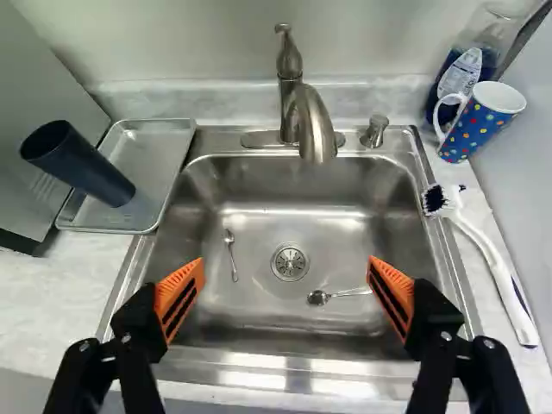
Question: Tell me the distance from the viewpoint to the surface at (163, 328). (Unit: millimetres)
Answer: 122 mm

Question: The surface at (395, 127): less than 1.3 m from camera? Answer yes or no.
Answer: yes

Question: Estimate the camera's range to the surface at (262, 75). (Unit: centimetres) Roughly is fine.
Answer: 49 cm

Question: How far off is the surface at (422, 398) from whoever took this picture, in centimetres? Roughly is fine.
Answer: 8 cm

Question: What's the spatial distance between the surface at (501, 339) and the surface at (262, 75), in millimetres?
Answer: 675 mm

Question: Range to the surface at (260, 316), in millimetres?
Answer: 533 mm

